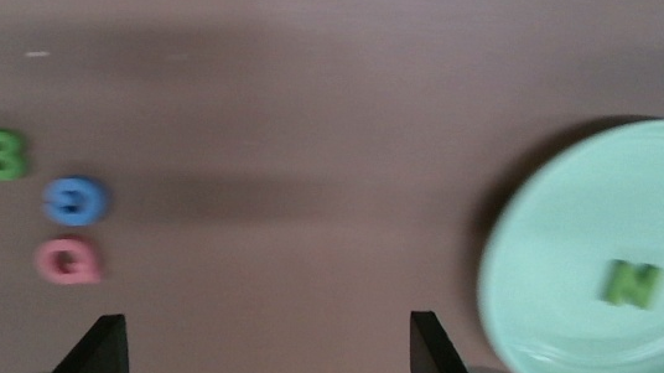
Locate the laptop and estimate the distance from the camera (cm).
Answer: I can't find the laptop in this picture.
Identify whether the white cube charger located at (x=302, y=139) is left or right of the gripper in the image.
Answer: I can't find the white cube charger in this picture.
